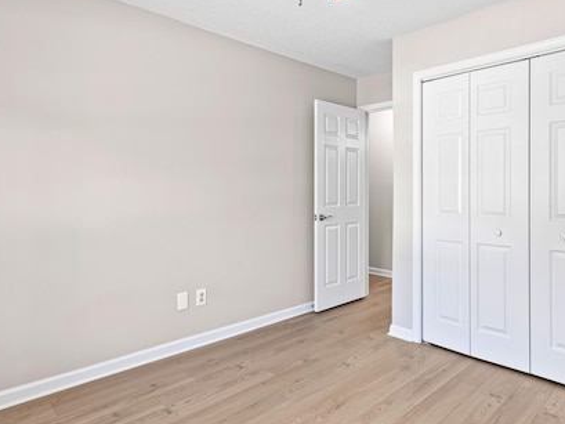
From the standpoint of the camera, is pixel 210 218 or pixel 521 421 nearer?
pixel 521 421

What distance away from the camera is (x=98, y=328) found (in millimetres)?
2700

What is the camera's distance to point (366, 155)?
168 inches

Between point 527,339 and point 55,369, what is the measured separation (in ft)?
9.79

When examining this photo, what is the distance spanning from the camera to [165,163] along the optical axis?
293 cm

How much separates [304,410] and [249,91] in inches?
97.8

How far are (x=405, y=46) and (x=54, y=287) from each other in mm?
3023

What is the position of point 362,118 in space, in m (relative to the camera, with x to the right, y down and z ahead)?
(0.90, -1.04, 4.17)

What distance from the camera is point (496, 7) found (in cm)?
248

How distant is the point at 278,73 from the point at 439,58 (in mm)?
1457

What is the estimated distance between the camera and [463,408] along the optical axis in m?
2.17

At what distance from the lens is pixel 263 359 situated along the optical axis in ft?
9.42

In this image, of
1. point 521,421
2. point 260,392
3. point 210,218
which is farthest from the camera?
point 210,218

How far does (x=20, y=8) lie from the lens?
2325 mm

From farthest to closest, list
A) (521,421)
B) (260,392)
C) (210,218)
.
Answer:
(210,218) > (260,392) > (521,421)

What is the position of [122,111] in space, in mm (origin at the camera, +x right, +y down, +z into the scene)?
(-1076, -693, 2713)

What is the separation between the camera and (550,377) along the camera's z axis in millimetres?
2386

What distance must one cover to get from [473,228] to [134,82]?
2611mm

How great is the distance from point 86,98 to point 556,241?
311 centimetres

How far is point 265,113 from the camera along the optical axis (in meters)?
3.50

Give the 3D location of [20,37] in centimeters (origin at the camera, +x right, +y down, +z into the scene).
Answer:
(-150, -101, 233)

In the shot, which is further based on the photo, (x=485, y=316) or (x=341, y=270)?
(x=341, y=270)

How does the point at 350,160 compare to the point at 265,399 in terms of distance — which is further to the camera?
the point at 350,160
